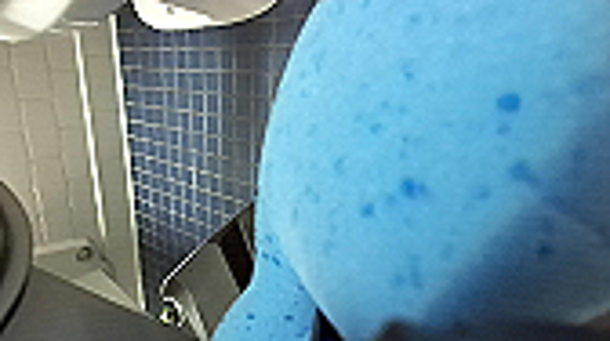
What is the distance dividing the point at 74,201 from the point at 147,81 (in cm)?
42.4

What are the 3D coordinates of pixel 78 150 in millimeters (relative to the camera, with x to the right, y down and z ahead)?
(-645, -68, 932)

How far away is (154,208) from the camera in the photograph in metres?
1.02

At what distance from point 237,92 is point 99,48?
0.52 m

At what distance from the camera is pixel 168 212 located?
3.226 ft

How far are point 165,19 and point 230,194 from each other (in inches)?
18.32

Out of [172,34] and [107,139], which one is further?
[107,139]

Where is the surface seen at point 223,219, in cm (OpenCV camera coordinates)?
(-19.6, 12.4, 85.0)

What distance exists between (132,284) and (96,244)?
0.22 metres

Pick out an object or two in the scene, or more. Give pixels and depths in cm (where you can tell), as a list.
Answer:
- blue mosaic floor (190, 136): 85.5 cm
- blue sponge (426, 165)

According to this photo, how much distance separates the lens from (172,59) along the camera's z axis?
835 millimetres

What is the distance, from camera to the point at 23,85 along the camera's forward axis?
80.2 cm

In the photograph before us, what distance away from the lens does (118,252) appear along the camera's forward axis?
1085 mm

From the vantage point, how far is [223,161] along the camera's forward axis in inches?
31.63

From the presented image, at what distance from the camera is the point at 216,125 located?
79.4 cm

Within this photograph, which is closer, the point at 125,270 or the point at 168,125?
the point at 168,125

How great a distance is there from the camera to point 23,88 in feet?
2.64
